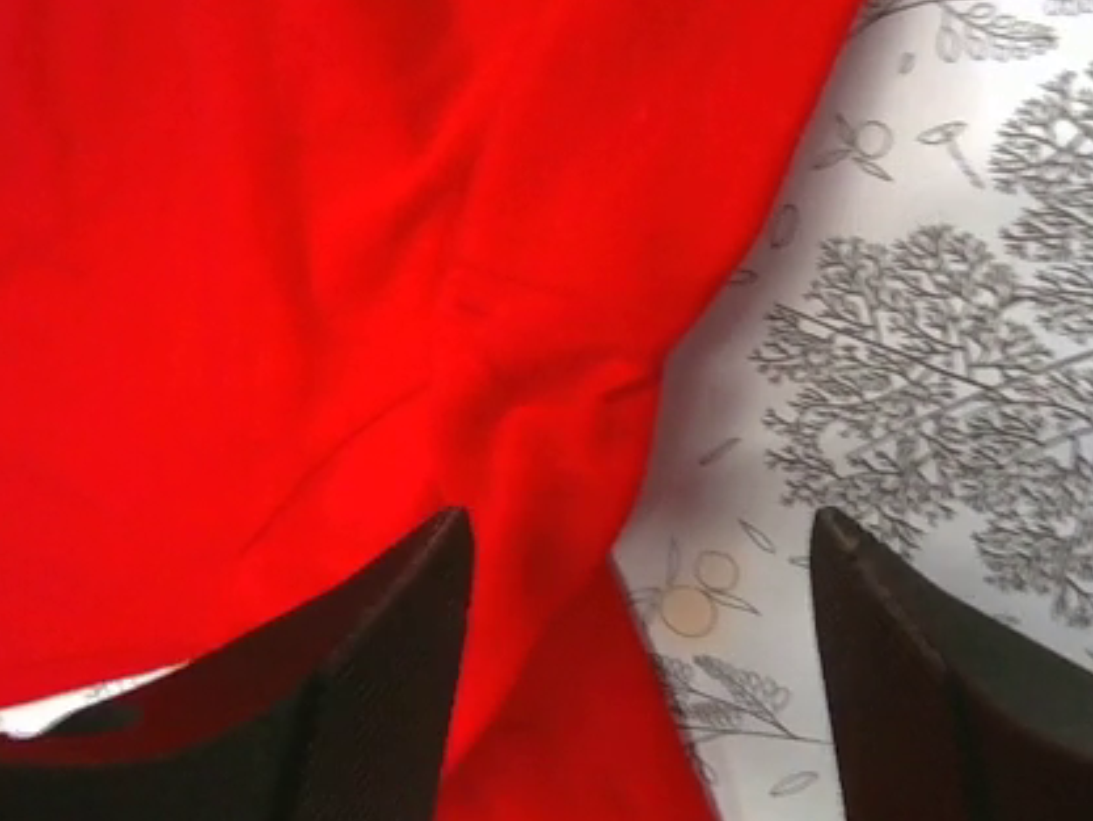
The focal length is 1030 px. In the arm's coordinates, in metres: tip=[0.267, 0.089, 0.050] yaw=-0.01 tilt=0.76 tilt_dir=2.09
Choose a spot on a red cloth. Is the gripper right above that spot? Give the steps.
Red cloth: pixel (300, 124)
Going straight down, the gripper lands at: (739, 457)
Gap right in the picture ≈ -0.090 m
Gap up in the picture ≈ 0.059 m
Picture right, in the arm's axes = (cos(yaw), sin(yaw)) = (cos(-0.01), sin(-0.01)) = (1.000, -0.010)
Picture up, in the arm's axes = (-sin(yaw), cos(yaw)) = (0.010, 1.000)
Move = gap right × picture right + gap up × picture up = -0.090 × (1.000, -0.010) + 0.059 × (0.010, 1.000) = (-0.089, 0.060) m
Target = tip + move = (0.267, 0.089) + (-0.089, 0.060) = (0.178, 0.149) m
Distance to move = √((-0.089)² + 0.060²) = 0.107 m
Lined up (within 0.02 m)? 0.107 ≥ 0.02, so no
